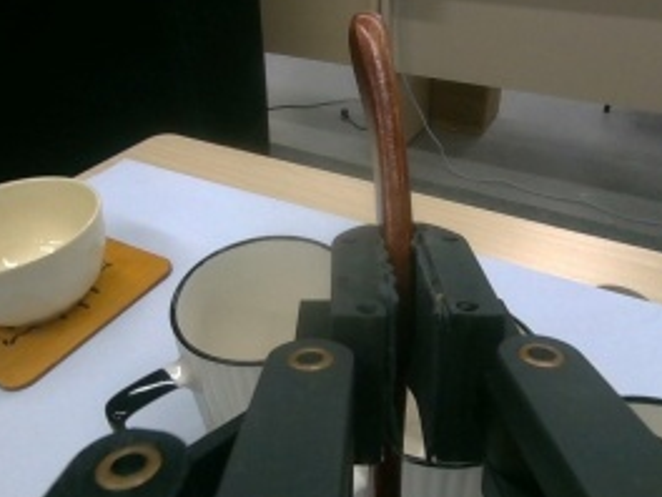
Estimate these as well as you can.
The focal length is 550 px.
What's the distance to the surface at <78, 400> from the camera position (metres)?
0.331 m
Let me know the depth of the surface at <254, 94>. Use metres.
1.570 m
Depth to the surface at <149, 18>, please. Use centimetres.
134.0 cm
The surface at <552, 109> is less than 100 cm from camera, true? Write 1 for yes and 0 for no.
0
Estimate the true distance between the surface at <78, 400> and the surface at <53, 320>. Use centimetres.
7.9 cm
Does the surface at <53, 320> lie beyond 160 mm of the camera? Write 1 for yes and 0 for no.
1
